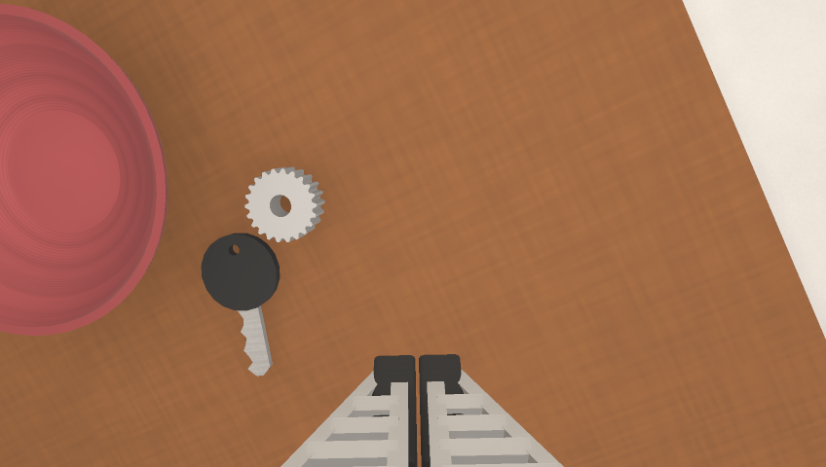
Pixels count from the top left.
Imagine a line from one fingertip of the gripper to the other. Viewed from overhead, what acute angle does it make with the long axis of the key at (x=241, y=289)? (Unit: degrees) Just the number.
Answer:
66
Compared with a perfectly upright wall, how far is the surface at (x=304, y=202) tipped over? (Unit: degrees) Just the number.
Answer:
90
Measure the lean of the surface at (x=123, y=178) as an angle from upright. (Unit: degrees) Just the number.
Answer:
64
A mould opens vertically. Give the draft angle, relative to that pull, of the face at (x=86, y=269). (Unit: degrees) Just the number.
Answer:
56
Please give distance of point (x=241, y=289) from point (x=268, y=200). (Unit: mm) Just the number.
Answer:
36
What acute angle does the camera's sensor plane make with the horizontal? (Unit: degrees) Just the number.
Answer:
12
